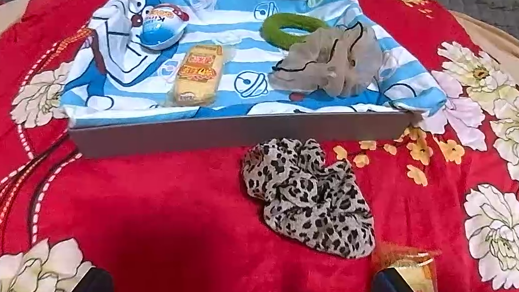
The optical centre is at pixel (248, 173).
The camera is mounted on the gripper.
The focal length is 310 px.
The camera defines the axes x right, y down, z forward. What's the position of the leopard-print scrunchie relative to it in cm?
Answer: (4.5, 1.4, 19.8)
